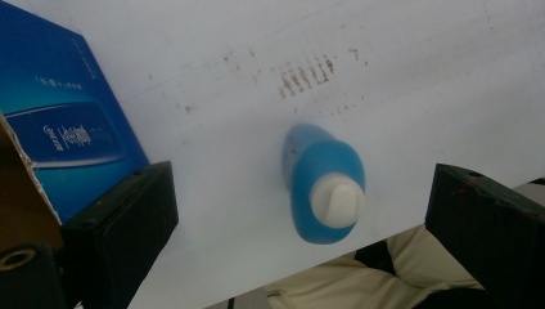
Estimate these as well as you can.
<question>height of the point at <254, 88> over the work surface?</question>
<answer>0.0 centimeters.</answer>
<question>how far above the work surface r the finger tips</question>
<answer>23.9 centimeters.</answer>
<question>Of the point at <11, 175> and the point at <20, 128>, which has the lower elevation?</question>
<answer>The point at <11, 175>.</answer>
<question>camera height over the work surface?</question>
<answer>34.9 centimeters.</answer>
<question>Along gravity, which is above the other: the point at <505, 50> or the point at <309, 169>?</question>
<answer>The point at <309, 169>.</answer>
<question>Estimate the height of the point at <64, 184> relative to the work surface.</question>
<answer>14.2 centimeters.</answer>
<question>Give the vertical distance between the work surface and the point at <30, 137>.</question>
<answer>14.9 centimeters.</answer>
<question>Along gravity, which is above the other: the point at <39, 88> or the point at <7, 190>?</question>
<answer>The point at <39, 88>.</answer>
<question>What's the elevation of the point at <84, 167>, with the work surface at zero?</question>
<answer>11.4 centimeters.</answer>
